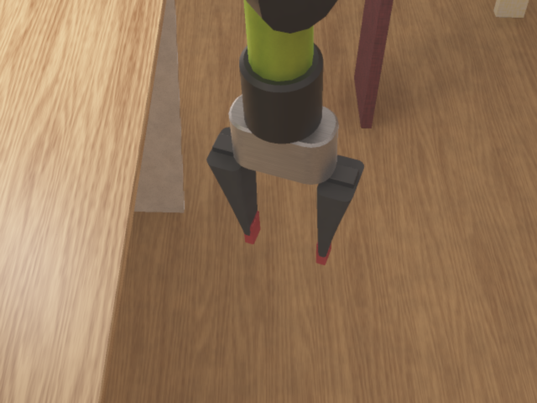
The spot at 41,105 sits 126 centimeters from the camera.
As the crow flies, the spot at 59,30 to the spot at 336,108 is 108 centimeters.
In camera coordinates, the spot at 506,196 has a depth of 210 centimeters.
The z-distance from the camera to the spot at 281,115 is 51 centimeters.
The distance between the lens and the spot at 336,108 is 233 centimeters.
